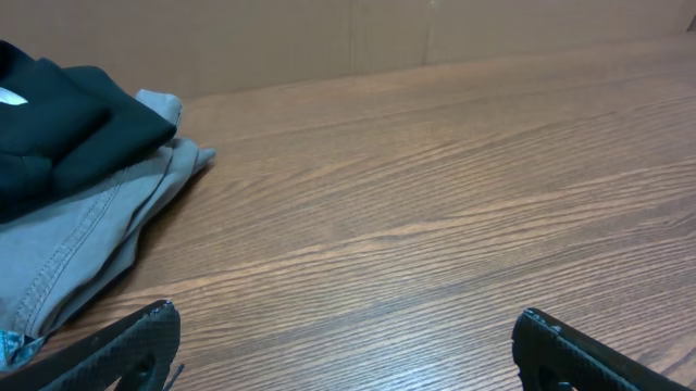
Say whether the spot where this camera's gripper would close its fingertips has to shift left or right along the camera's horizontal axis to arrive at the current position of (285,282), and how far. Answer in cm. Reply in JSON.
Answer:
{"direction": "left", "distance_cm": 5.0}

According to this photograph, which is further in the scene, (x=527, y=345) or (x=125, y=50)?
(x=125, y=50)

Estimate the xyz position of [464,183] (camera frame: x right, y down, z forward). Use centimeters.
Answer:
(12.5, -1.5, 38.2)

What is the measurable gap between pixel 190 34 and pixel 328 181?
1.045 feet

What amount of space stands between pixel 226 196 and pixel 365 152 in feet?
0.554

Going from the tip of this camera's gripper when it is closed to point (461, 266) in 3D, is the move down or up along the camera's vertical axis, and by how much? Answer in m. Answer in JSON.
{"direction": "down", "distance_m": 0.025}

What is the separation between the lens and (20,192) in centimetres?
23.2

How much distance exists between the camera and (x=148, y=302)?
272mm

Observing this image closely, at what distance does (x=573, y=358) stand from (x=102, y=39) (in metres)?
0.603

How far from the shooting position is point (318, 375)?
0.229 meters

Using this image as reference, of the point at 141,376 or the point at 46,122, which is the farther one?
the point at 46,122

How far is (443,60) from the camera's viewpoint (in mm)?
660

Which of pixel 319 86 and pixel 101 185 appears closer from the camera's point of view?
pixel 101 185

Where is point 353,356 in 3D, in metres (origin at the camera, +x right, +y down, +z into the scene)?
(0.003, 0.109, 0.238)

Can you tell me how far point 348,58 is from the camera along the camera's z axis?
0.599 meters

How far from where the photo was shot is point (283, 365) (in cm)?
23.4

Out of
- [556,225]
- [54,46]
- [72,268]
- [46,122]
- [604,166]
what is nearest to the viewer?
[72,268]

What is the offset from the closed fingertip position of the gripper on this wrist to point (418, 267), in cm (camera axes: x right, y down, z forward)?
(5.9, 2.6, 20.0)

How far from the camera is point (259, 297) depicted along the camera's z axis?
27.5 cm

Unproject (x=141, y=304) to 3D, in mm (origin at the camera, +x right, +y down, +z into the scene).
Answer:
(-160, 83, 270)

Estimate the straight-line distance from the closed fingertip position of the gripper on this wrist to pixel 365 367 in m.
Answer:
0.159

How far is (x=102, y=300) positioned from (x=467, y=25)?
0.667m

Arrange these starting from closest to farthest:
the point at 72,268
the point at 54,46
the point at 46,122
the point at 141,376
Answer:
the point at 141,376 < the point at 72,268 < the point at 46,122 < the point at 54,46

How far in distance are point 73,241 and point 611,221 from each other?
45.1 cm

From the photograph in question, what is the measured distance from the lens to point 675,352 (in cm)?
23.8

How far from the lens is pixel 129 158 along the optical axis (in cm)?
28.6

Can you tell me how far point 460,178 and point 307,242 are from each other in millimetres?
186
